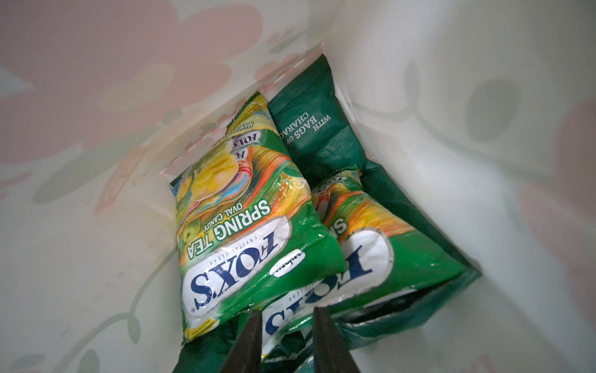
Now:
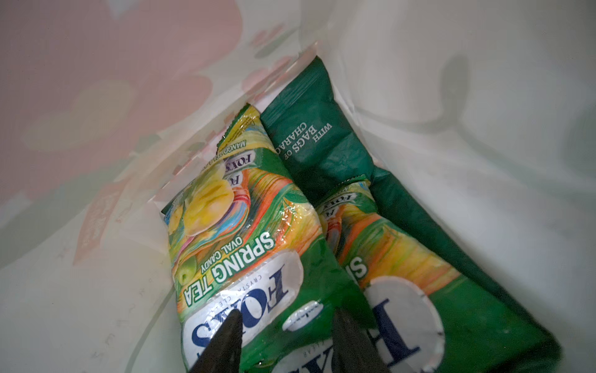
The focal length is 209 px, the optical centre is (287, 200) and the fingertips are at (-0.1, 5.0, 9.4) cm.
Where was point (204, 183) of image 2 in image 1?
[212, 157]
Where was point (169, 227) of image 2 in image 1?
[177, 196]
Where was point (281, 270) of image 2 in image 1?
[274, 232]
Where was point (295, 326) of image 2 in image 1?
[280, 272]
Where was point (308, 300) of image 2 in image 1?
[293, 249]
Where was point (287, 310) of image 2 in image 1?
[274, 258]
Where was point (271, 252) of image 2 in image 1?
[267, 217]
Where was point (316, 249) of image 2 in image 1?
[304, 211]
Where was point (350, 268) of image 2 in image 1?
[334, 227]
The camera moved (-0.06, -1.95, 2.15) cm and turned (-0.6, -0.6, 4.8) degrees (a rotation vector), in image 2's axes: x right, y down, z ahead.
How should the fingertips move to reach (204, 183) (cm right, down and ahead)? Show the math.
Same point in image 1: (212, 157)
Lens distortion: small, but non-square pixels can throw off triangulation
Depth ≈ 16.9 cm
Right of the camera = (x - centre x) · depth / focal length = (204 - 287) · 16.9 / 209 = -6.7 cm
Down from the camera = (y - centre y) · depth / focal length = (183 - 200) · 16.9 / 209 = -1.4 cm
From the fingertips = (right, down, depth) - fingertips = (-6.7, -1.4, 16.9) - (-0.1, 5.0, 9.4) = (-6.6, -6.4, 7.5) cm
Would closing now pinch that exact spot? no
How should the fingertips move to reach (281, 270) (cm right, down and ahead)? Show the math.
Same point in image 1: (274, 232)
Lens distortion: small
Corrected for the turn = (274, 232) rotated by (0.6, 0.6, -4.8) degrees = (279, 231)
Disparity in y = 231 - 270 = -39 px
Pixels from centre = 231 - 200 = 31 px
Depth = (focal length · move down - pixels from centre · move ahead) / disparity = (209 · (-1.95) - 31 · 2.15) / (-39) = (-407.55 - 66.65) / (-39) = -474.2 / (-39) = 12.2 cm
Right of the camera ≈ -0.3 cm
Down from the camera ≈ 3.8 cm
From the fingertips = (right, down, depth) - fingertips = (-0.3, 3.8, 12.2) - (-0.1, 5.0, 9.4) = (-0.2, -1.2, 2.8) cm
Would closing now pinch that exact spot? no
